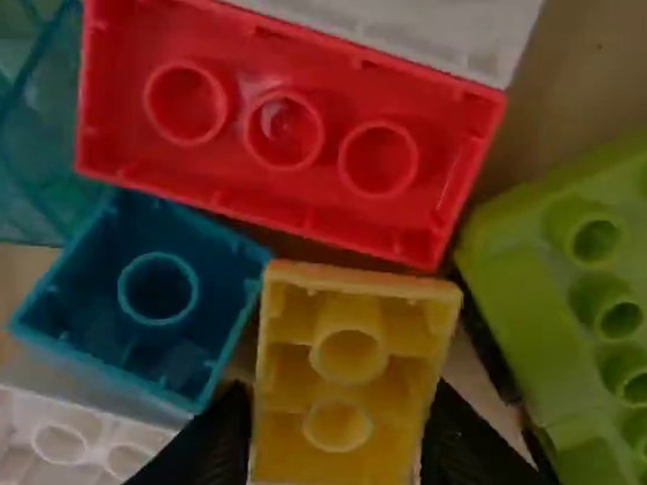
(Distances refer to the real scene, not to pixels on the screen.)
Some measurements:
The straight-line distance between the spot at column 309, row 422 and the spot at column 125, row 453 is five centimetres.
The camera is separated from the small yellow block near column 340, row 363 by eight centimetres.
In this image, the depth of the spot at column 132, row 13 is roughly seven centimetres.
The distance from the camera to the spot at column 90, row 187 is eight centimetres.
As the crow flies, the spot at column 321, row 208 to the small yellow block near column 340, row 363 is three centimetres.
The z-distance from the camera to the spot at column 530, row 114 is eight centimetres.
